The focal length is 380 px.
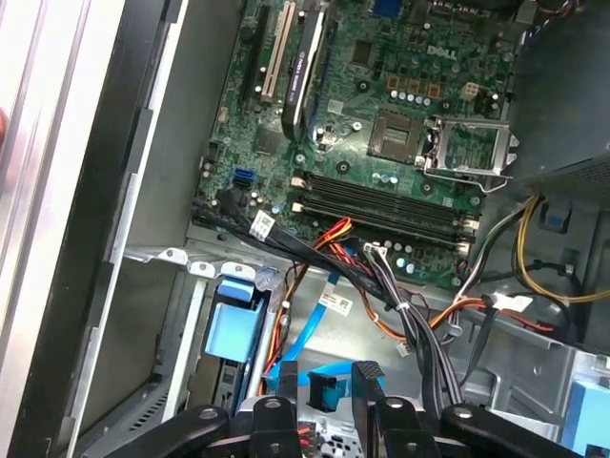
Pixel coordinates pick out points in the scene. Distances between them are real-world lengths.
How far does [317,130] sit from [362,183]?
0.199 ft

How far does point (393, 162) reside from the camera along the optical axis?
0.333 m

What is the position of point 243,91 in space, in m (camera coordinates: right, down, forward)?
(-0.052, -0.125, 0.332)

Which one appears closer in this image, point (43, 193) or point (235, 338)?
point (235, 338)

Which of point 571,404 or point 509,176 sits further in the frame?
point 509,176

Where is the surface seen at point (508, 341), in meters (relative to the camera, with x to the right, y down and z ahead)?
(0.130, 0.068, 0.238)

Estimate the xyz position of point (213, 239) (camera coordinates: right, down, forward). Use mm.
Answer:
(-81, 6, 343)

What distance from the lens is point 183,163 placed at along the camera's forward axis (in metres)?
0.284

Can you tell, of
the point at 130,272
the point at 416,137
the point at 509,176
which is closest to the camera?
the point at 130,272

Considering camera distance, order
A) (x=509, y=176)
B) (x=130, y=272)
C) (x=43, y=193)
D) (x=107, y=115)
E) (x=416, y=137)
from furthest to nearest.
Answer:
1. (x=43, y=193)
2. (x=416, y=137)
3. (x=509, y=176)
4. (x=130, y=272)
5. (x=107, y=115)

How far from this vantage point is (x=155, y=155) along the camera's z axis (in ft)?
0.757

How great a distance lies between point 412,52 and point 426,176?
0.112m

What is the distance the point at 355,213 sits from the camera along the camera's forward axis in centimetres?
32.0

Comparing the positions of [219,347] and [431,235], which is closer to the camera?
[219,347]

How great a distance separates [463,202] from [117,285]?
28.0 cm

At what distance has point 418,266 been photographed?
328mm

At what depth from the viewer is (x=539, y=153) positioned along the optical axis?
27.0cm

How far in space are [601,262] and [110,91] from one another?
0.389 metres

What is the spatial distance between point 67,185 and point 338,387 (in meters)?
0.330

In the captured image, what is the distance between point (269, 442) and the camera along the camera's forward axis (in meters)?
0.090

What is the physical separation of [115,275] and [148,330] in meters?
0.140

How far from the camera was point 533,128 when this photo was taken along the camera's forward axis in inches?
11.30

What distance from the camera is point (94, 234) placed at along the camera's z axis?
0.577 ft
